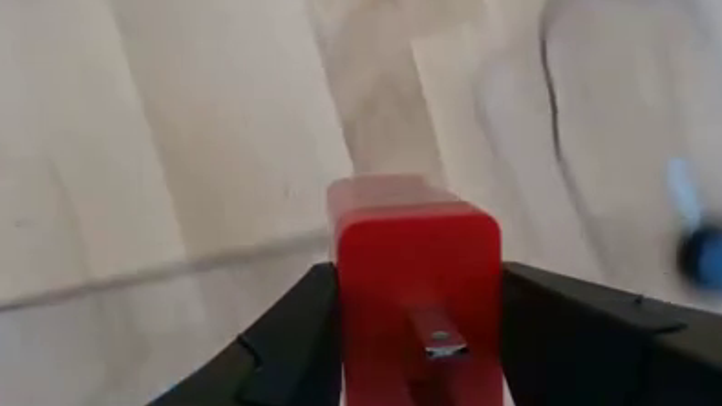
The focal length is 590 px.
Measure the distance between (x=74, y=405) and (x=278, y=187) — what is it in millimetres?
147

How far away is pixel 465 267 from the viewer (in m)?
0.10

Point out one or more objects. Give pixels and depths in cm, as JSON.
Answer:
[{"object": "red block", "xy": [414, 344], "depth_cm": 9.9}]

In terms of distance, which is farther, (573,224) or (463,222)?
(573,224)

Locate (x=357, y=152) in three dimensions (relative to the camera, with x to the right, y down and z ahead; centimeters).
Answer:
(-0.2, -2.7, 31.3)

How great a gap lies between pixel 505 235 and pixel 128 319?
20.1 centimetres

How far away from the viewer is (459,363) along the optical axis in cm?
10.0

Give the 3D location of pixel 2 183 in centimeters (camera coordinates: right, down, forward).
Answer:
(-17.3, -0.9, 28.8)

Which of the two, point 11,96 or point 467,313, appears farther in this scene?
point 11,96

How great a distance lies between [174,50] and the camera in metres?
0.30

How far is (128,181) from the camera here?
0.973 ft

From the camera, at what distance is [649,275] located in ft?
1.12

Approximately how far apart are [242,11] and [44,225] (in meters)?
0.14

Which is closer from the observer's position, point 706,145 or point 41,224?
point 41,224

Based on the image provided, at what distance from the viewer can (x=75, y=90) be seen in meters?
0.29

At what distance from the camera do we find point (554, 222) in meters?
0.33

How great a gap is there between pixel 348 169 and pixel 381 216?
21.5 centimetres

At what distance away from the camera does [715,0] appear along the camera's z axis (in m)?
0.34
